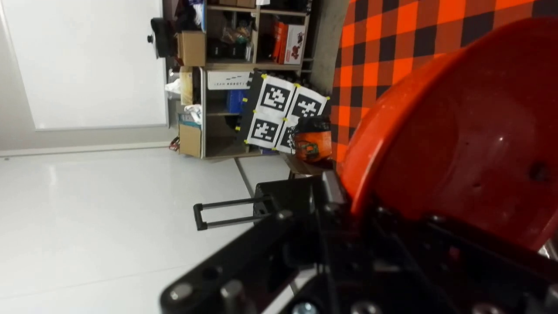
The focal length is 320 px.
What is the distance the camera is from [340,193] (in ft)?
0.46

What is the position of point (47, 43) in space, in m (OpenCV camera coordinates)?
(-1.718, -0.845, 2.375)

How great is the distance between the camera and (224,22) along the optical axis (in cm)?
248.2

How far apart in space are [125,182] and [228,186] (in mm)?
765

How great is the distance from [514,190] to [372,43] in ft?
1.48

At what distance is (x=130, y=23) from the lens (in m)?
2.47

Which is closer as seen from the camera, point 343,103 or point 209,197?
point 343,103

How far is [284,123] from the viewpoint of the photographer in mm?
2341

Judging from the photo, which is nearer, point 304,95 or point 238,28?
point 304,95

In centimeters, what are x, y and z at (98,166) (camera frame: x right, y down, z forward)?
(-143.4, 7.3, 254.1)

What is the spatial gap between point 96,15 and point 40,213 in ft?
4.78

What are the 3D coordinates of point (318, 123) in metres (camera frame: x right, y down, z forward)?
(0.268, -0.228, 2.145)

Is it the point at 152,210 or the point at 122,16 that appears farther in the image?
the point at 122,16

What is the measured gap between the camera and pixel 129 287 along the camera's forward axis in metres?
1.60

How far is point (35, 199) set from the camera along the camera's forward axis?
2.10 meters

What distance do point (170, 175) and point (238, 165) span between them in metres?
0.59

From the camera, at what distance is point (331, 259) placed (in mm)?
91

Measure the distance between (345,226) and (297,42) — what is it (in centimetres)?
258.1

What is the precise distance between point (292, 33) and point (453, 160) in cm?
245.3

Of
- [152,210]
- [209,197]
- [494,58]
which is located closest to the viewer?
[494,58]

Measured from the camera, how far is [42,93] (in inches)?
99.74

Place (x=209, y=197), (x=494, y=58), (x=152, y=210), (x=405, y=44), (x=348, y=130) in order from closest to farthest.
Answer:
(x=494, y=58)
(x=405, y=44)
(x=348, y=130)
(x=152, y=210)
(x=209, y=197)

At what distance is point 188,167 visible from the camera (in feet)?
8.95
